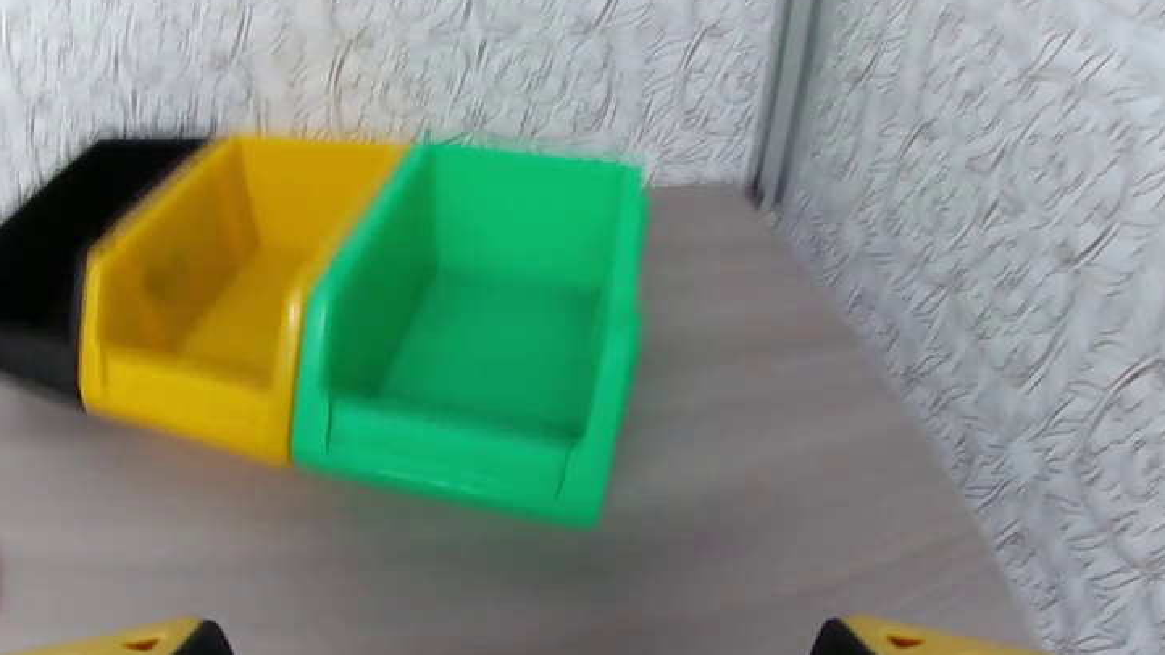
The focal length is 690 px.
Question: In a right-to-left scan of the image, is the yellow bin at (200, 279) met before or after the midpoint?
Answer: after

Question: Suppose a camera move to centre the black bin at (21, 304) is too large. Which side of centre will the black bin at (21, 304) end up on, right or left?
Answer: right

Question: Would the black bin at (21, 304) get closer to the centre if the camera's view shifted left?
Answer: yes

